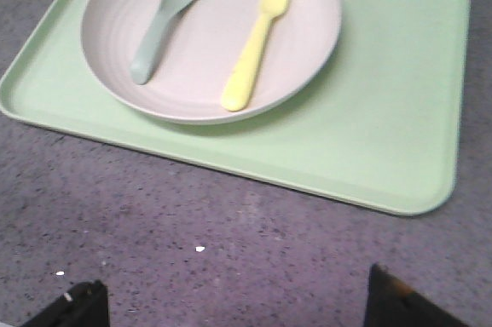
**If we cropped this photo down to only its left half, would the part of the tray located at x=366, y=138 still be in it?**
No

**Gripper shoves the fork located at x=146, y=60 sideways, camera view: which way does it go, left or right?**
Left

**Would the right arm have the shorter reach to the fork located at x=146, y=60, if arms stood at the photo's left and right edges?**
No

